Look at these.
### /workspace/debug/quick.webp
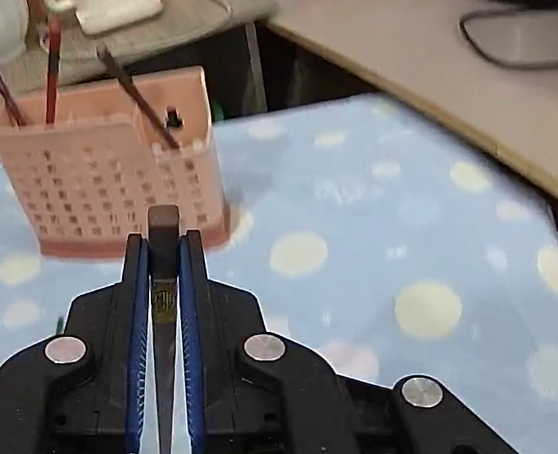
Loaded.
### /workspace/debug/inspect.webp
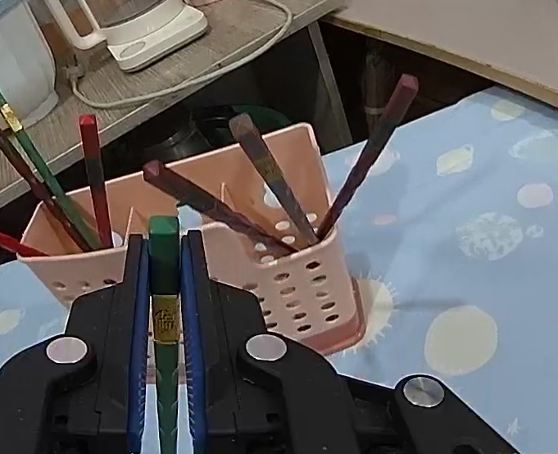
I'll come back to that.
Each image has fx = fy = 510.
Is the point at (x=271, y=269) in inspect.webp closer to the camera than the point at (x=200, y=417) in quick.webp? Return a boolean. false
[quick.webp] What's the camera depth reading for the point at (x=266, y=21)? 76.3 cm
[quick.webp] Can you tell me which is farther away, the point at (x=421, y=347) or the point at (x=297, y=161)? the point at (x=297, y=161)
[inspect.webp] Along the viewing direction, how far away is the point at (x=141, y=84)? 60.7 cm
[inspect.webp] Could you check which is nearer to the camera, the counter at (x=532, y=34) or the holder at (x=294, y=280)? the holder
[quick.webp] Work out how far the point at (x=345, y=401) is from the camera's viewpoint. 7.1 cm
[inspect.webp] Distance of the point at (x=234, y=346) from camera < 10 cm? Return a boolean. true
